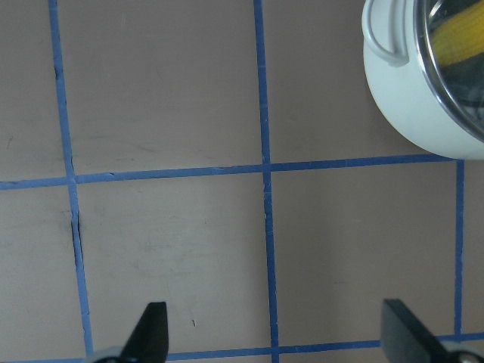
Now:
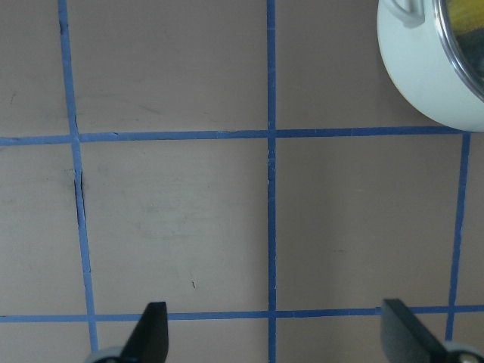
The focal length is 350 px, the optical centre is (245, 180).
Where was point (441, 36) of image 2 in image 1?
[425, 74]
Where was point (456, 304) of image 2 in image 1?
[462, 332]
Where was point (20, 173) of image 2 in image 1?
[17, 216]
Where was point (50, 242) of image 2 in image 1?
[47, 284]
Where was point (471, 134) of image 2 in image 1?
[464, 161]
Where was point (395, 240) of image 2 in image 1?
[396, 270]
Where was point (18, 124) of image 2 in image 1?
[15, 168]
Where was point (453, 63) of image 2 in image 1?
[439, 99]
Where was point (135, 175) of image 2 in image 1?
[132, 214]
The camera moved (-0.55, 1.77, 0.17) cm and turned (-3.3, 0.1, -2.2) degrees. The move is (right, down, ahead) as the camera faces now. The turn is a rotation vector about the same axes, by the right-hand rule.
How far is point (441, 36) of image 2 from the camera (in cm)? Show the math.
In image 1: (425, 74)
Lens distortion: small
With the camera's turn undone = (425, 74) rotated by (3.3, -0.1, 2.2) degrees = (432, 59)
Shift in y = 59 - 36 = 23 px
Pixels from centre = 59 - 180 = -121 px
Depth = (focal length * move down - pixels from centre * move ahead) / shift = (350 * 1.77 - (-121) * 0.17) / 23 = (619.5 - (-20.57)) / 23 = 640.07 / 23 = 27.8 cm
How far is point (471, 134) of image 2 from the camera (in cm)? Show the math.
In image 1: (464, 161)
Lens distortion: small
With the camera's turn undone = (464, 161) rotated by (3.3, -0.1, 2.2) degrees = (465, 149)
Shift in y = 149 - 134 = 15 px
Pixels from centre = 149 - 180 = -31 px
Depth = (focal length * move down - pixels from centre * move ahead) / shift = (350 * 1.77 - (-31) * 0.17) / 15 = (619.5 - (-5.27)) / 15 = 624.77 / 15 = 41.7 cm
